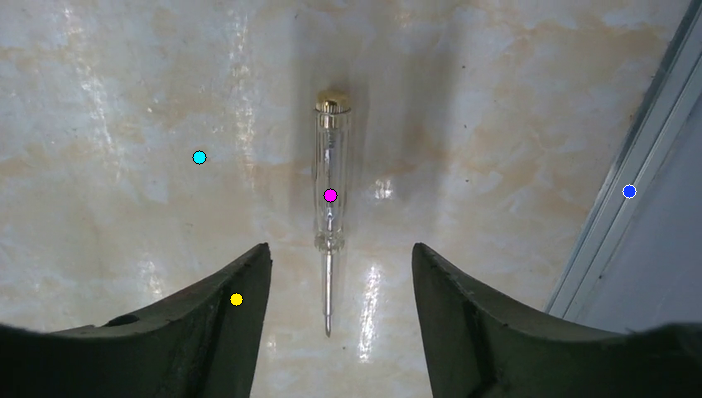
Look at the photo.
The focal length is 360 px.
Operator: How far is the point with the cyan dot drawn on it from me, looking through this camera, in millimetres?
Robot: 160mm.
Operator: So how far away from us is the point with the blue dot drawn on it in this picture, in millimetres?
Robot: 167mm.
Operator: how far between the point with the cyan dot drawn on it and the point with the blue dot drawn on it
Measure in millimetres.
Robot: 200mm.
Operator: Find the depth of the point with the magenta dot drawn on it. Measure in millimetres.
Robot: 170mm.
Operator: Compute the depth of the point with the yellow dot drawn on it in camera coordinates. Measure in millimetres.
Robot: 101mm.
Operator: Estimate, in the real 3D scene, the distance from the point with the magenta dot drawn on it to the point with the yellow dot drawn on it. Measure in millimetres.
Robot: 79mm.
